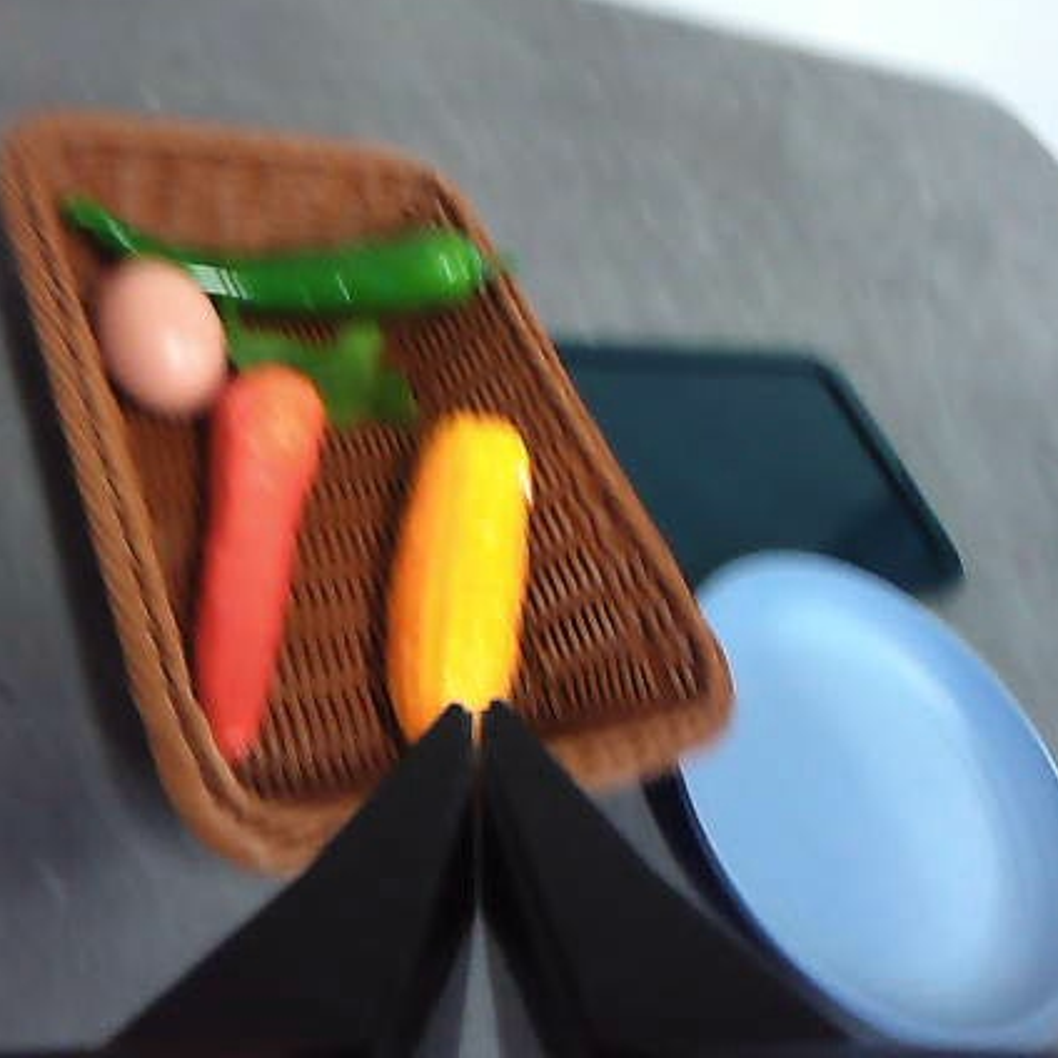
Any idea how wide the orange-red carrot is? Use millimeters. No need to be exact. The orange-red carrot: about 30 millimeters.
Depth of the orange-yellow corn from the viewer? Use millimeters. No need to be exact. The camera is 378 millimeters from the orange-yellow corn.
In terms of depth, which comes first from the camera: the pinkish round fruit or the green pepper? The pinkish round fruit, by the look of it.
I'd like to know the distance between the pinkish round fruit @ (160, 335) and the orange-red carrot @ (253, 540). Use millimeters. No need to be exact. Roughly 83 millimeters in a straight line.
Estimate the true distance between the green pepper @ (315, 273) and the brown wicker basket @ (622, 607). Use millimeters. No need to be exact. Approximately 180 millimeters.
